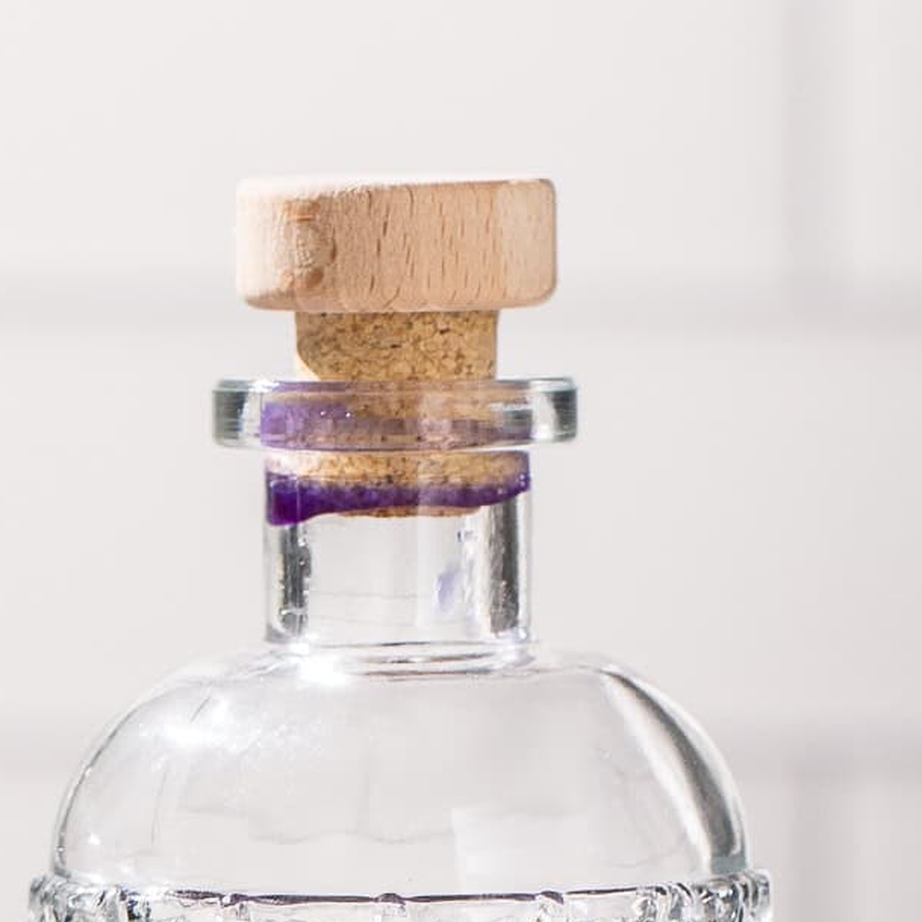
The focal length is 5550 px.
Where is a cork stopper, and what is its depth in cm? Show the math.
Location: (394, 268)
Edges: (236, 268), (556, 268)
Apparent size = 556 - 236 = 320 px
Physical size ≈ 3.1 cm
Depth = focal length × physical size / apparent size = 5550 × 3.1 / 320 = 53.8 cm
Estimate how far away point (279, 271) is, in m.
0.551
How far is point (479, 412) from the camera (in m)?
0.552
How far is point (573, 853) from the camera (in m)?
0.559
